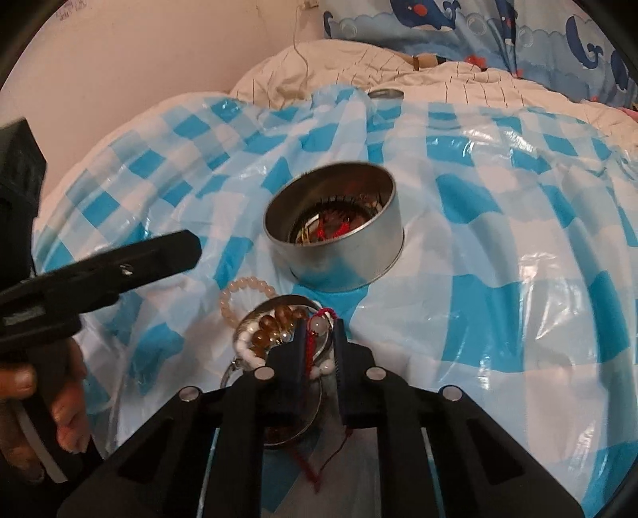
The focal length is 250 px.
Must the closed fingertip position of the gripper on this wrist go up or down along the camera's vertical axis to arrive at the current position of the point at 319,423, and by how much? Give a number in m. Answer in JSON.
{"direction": "down", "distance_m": 0.042}

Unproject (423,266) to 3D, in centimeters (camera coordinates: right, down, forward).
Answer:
(6.7, 0.0, 15.0)

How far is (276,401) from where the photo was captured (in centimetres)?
6.7

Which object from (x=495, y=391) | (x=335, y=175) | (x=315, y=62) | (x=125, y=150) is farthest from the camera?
(x=315, y=62)

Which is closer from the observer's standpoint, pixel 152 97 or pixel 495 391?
pixel 495 391

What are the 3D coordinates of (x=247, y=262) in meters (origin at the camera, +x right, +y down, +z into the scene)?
(-0.060, -0.004, 0.193)

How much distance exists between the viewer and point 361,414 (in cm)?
6.3

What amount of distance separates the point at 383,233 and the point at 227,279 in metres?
0.127

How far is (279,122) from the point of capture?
0.470 meters

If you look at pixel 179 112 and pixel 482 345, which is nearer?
pixel 482 345

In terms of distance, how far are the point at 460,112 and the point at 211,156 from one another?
48.4 cm

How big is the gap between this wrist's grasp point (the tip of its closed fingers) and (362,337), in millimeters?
24

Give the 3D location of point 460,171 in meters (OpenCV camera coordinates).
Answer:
(0.141, -0.096, 0.204)

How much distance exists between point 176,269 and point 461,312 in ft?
0.482

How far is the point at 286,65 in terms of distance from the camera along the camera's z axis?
0.587 metres

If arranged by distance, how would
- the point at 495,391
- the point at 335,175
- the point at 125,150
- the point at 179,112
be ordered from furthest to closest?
1. the point at 179,112
2. the point at 125,150
3. the point at 335,175
4. the point at 495,391

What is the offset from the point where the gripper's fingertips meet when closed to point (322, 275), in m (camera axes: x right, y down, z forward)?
(0.000, -0.031, 0.029)

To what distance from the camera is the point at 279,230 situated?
18.9cm

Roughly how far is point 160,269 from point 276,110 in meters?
0.533

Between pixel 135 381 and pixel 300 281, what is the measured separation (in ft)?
0.485

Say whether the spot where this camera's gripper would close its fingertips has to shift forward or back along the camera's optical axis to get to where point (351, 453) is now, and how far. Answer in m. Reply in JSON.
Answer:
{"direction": "back", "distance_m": 0.041}

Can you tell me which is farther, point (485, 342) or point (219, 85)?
point (219, 85)

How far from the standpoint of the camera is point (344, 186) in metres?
0.200

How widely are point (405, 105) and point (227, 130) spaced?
36.5 centimetres

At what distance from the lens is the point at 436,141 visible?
0.803 feet

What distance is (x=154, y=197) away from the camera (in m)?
0.295

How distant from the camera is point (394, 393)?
66mm
